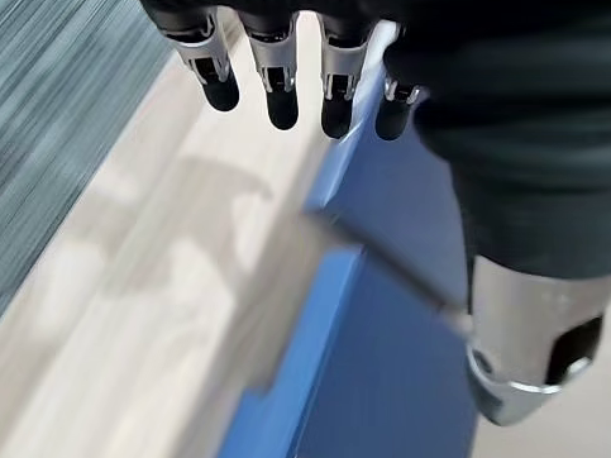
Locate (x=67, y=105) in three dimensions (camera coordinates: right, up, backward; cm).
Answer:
(-35.5, 18.4, -59.2)

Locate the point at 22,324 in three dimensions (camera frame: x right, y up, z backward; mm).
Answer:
(-352, -119, -495)

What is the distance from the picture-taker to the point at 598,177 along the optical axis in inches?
1.85

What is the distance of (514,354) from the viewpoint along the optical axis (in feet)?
0.233

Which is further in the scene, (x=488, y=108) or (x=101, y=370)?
(x=101, y=370)

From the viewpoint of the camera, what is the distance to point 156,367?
25.3 cm

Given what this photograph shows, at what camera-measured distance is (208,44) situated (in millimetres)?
131

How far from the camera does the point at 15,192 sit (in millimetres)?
551

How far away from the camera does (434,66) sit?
0.170 feet

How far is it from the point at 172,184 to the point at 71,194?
0.416 metres

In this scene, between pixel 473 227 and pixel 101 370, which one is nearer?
pixel 473 227

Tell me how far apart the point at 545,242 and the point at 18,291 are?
2.160 ft

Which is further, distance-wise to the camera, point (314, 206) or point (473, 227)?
point (314, 206)

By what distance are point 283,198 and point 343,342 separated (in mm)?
121

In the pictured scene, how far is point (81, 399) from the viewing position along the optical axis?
0.228 metres

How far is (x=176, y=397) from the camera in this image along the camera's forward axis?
0.850 ft

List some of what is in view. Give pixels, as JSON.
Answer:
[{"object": "blue folder", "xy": [387, 408]}]

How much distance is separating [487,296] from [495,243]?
1.3cm
